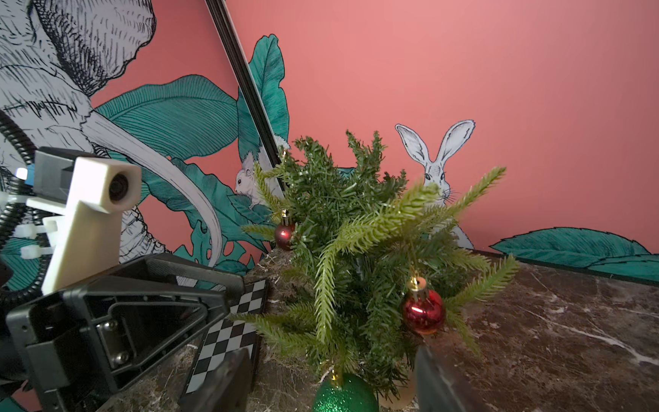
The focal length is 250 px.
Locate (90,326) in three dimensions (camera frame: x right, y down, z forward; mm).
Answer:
(-131, 62, 136)

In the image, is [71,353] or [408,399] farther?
[408,399]

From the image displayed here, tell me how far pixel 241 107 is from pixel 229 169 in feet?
0.59

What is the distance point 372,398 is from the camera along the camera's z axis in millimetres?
203

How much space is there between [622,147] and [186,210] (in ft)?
2.92

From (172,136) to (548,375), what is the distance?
2.841 feet

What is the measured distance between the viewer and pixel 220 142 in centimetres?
74.3

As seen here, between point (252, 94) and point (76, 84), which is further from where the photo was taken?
point (252, 94)

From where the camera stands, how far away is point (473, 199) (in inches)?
9.42

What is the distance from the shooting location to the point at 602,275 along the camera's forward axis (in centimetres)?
47.4

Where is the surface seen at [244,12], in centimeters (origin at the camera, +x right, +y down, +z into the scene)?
(-23.0, -48.4, 70.7)

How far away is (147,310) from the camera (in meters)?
0.15

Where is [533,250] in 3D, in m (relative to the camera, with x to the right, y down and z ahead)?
(0.436, 0.090, 0.542)

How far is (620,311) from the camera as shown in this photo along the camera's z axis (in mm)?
404

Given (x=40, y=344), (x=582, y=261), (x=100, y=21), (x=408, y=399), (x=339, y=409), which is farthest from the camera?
(x=100, y=21)

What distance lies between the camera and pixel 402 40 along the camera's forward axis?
0.52 meters

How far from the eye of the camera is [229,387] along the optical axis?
0.234 ft

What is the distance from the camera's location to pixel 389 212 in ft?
0.47

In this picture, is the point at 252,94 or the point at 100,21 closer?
the point at 100,21

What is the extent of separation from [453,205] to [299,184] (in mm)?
150

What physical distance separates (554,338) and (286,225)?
46.8cm

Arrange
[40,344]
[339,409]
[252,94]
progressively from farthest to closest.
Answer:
[252,94] > [339,409] > [40,344]

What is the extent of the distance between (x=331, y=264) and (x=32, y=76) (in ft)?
2.16
